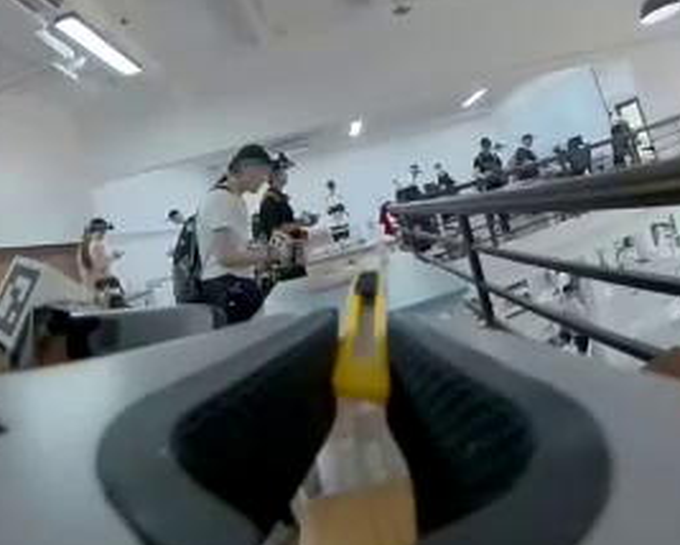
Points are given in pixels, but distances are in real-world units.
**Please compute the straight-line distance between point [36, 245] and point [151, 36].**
About 2.57 m.

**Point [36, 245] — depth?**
About 3.68 m.

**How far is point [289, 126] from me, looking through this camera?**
About 4.34 m.

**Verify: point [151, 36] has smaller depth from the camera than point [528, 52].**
Yes.

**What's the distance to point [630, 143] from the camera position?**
About 4.57 m.

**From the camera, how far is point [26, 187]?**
About 3.49 m.

